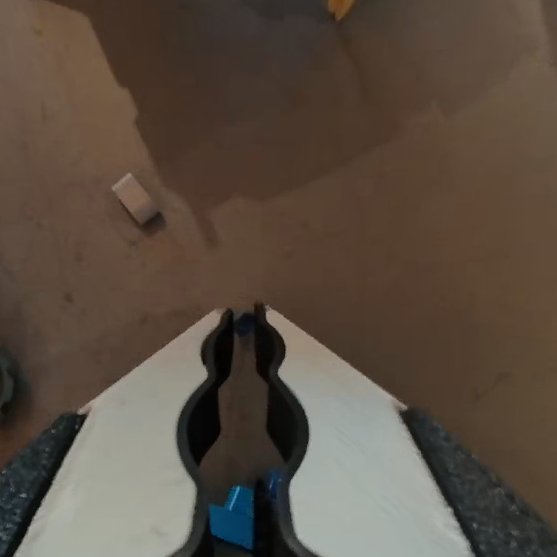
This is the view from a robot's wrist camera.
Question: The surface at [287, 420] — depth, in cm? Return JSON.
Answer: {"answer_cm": 10.1}

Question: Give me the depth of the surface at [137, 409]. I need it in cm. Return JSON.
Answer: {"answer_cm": 9.1}

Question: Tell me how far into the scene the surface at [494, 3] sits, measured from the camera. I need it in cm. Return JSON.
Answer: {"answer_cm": 18.5}

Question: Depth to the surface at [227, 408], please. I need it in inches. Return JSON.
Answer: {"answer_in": 6.2}

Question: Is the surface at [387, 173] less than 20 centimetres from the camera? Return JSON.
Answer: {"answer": true}

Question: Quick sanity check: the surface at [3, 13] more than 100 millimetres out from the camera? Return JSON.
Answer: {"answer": true}

